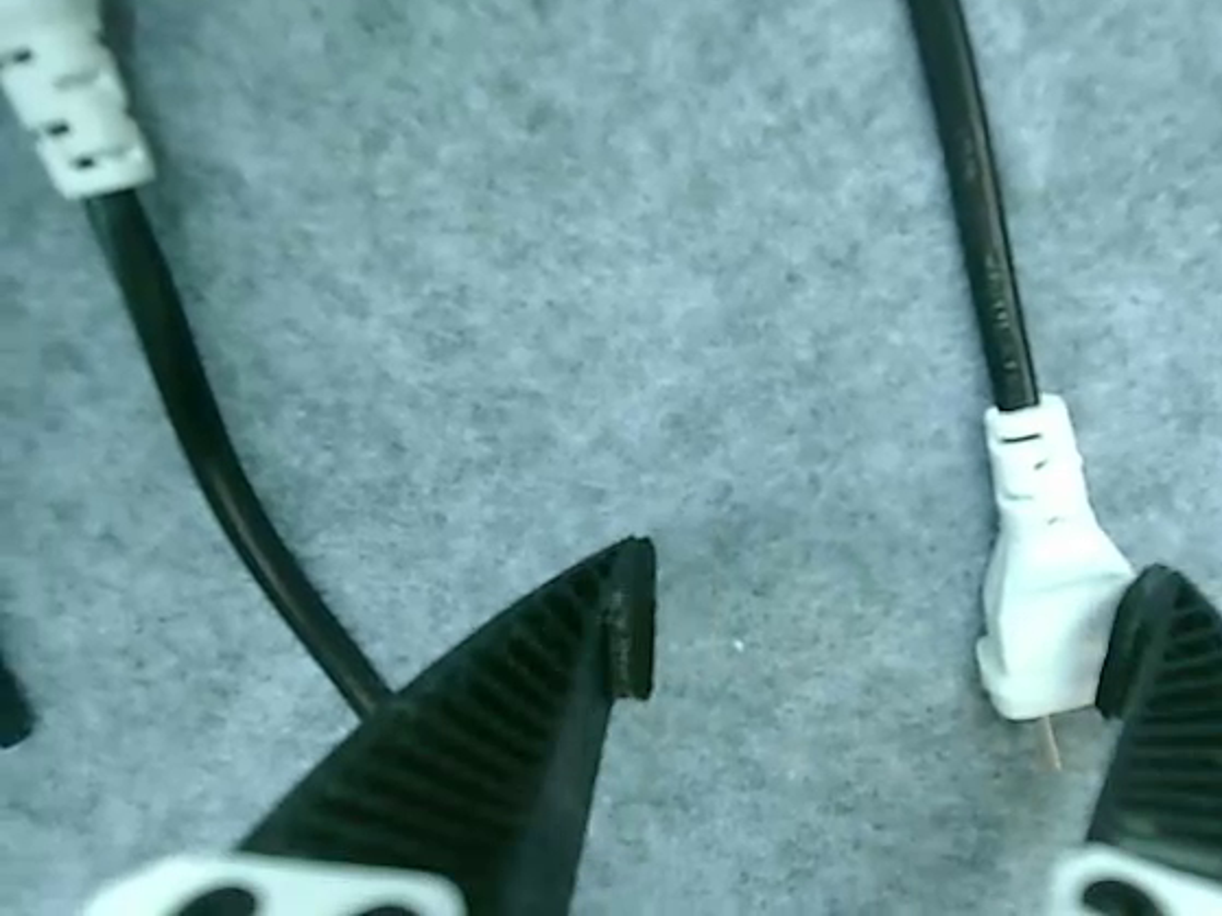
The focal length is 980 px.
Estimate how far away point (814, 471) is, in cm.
12.8
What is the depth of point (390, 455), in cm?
13.0
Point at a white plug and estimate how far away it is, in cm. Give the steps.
Position in the image: (1046, 578)
Edges: (1055, 712), (1064, 400)
Apparent size = √((1064 - 1055)² + (712 - 400)²) = 312 px
Real size ≈ 4.0 cm
Depth = focal length · real size / apparent size = 980 · 4.0 / 312 = 12.6 cm
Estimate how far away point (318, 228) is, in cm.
11.9
